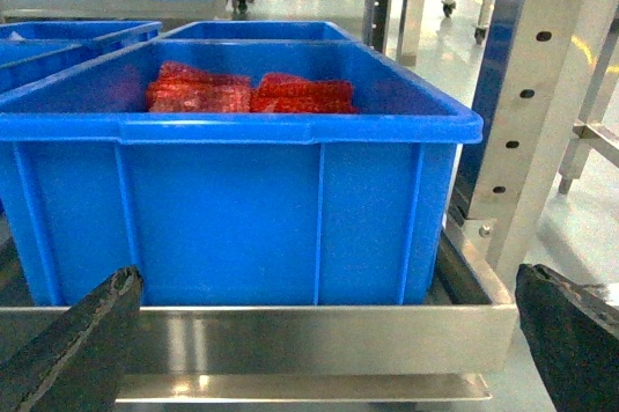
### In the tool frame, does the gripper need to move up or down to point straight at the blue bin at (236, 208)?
Down.

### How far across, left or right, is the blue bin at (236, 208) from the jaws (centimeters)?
4.6 cm to the left.

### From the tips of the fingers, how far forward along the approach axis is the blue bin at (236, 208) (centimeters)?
About 19.6 cm.

